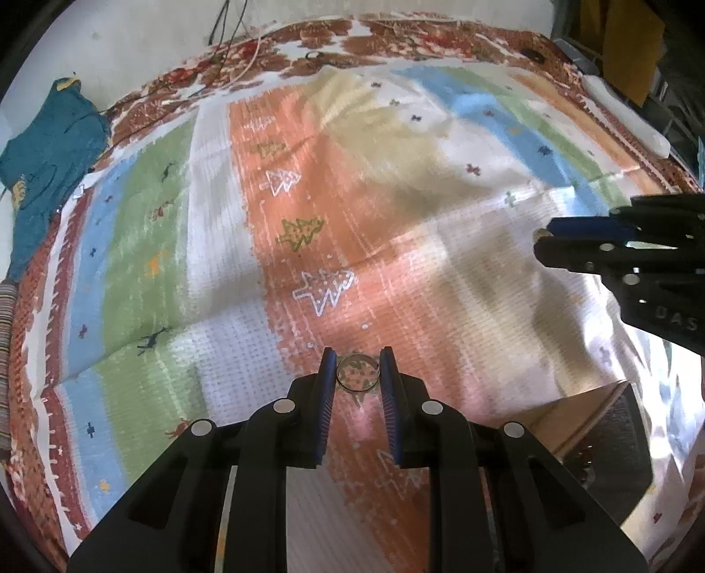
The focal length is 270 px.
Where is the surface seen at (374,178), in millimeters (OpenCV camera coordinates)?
(16, -106, 240)

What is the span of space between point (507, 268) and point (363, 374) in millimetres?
142

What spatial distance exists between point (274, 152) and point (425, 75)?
1.158 ft

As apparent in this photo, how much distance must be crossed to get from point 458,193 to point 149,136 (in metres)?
0.54

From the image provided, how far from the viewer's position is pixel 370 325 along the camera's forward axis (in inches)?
7.16

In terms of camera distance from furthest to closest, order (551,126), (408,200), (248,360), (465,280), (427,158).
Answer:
(551,126), (427,158), (408,200), (465,280), (248,360)

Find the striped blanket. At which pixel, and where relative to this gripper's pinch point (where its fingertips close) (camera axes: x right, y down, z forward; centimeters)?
(287, 185), offset (-6.8, -13.6, 11.0)

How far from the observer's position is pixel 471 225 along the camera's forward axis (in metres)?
0.21

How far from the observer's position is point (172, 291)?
0.19 m

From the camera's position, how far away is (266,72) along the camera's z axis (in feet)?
1.31

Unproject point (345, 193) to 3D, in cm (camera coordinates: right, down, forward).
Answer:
(-1.1, -8.8, 23.3)

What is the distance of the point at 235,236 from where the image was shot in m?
0.22

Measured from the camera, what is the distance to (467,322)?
0.18 meters

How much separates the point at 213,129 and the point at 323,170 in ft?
0.70

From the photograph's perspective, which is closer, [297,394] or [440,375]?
[297,394]

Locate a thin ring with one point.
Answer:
(357,373)

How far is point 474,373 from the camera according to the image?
0.545 feet

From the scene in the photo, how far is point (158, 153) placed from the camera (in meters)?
0.30

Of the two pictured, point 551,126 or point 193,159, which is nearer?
point 193,159
